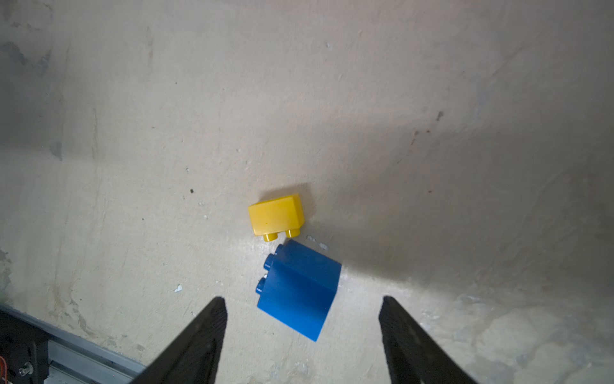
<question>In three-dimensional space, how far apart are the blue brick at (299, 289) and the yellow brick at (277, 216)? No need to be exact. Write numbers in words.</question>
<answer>Four centimetres.</answer>
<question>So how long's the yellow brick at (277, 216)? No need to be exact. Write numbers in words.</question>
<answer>Three centimetres.</answer>
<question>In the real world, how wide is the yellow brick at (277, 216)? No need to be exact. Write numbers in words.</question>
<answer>Two centimetres.</answer>
